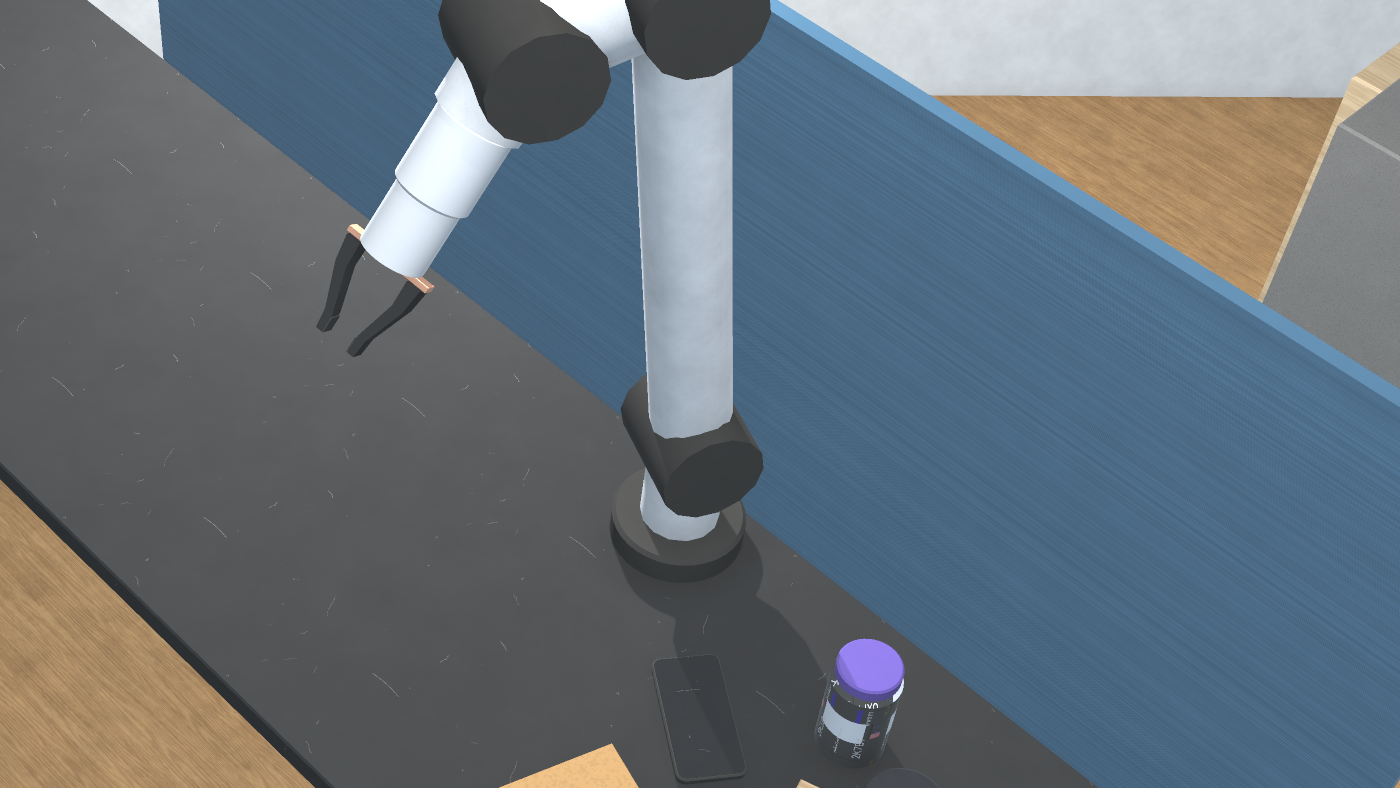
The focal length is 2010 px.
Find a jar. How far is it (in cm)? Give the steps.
Pixel: (859, 703)
Opposite edges: (824, 693), (894, 713)
Apparent size = √((894 - 824)² + (713 - 693)²) = 73 px
True size ≈ 6.6 cm
Depth = focal length × true size / apparent size = 2010 × 6.6 / 73 = 181.7 cm
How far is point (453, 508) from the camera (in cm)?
207.6
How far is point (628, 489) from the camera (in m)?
2.075
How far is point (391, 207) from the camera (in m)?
1.637
